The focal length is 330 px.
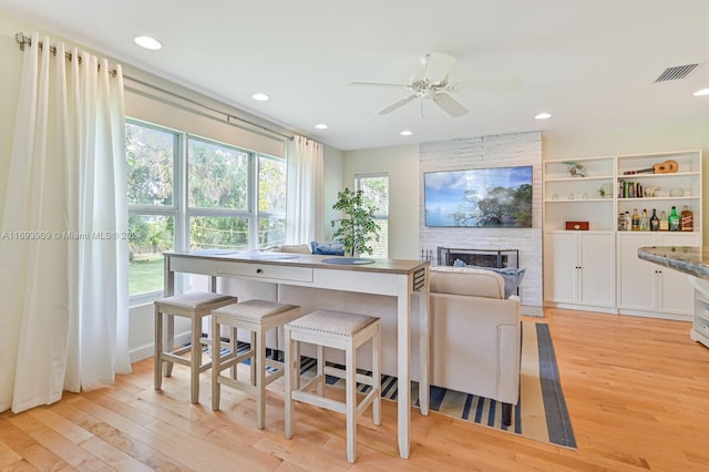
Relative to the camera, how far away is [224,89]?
3.21m

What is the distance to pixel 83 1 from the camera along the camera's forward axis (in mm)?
1935

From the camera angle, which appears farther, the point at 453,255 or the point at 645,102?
the point at 453,255

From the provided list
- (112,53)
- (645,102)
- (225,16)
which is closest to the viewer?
(225,16)

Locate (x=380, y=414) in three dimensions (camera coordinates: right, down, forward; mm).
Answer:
(156, 1069, 2000)

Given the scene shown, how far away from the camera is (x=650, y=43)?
2.32m

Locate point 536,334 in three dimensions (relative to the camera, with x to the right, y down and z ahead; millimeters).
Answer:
(1928, 1037, 3543)

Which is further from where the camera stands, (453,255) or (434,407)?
(453,255)

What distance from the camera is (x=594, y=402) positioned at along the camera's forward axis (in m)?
2.16

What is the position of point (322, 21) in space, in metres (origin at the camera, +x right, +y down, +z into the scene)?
(-0.20, -1.35, 2.10)

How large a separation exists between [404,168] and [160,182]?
3605 mm

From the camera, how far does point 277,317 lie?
6.59ft

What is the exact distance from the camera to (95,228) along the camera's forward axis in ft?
7.79

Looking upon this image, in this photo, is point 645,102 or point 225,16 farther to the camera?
point 645,102

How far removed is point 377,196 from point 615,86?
3447 millimetres

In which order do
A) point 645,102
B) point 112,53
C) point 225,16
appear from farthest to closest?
1. point 645,102
2. point 112,53
3. point 225,16

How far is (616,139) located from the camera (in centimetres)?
445

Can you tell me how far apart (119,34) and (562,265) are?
5.34 m

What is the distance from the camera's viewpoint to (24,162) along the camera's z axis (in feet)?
6.62

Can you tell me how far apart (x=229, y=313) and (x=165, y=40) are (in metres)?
1.95

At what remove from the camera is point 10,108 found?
2.04 metres

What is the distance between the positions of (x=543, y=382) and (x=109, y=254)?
10.8 feet

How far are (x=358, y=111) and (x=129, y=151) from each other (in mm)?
2284
